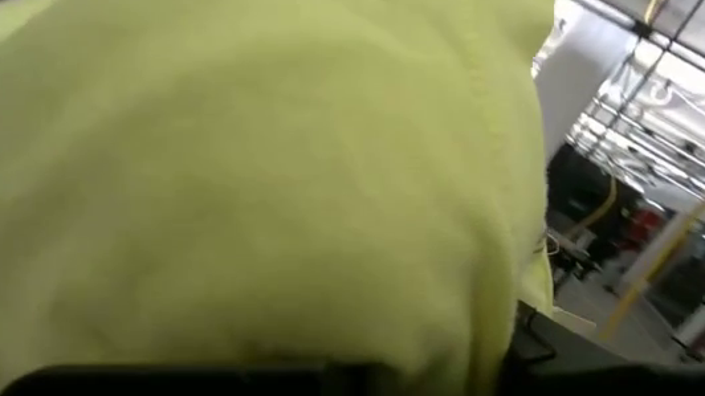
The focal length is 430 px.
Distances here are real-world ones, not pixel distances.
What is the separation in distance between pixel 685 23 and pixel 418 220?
14.623ft

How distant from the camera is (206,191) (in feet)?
0.206

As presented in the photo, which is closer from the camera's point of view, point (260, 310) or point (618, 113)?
point (260, 310)

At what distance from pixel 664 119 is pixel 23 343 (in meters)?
4.857

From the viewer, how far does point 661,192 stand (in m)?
4.016

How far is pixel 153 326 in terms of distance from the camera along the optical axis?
0.210 feet

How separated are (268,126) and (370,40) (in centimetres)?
2.0

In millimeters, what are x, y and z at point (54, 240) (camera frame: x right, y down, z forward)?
(-47, 7, 68)

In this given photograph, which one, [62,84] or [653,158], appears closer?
[62,84]

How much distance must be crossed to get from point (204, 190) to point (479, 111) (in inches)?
1.72

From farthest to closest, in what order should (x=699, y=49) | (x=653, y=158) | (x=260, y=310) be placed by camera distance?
(x=653, y=158) → (x=699, y=49) → (x=260, y=310)

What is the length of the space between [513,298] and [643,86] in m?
4.725

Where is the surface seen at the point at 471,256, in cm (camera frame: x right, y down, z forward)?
(1.8, 0.9, 6.5)

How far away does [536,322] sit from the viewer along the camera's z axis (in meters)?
0.069

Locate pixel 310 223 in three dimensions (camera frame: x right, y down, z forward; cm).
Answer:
(-0.6, 0.4, 6.1)

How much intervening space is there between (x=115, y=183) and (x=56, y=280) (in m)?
0.019

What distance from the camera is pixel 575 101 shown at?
12.522 ft

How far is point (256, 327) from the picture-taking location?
0.062m

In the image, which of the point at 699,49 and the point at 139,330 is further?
the point at 699,49

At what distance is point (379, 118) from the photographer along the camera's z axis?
64mm

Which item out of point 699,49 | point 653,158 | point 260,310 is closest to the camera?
point 260,310

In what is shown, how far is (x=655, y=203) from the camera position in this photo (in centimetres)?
403.5

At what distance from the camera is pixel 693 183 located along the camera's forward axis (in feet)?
12.911
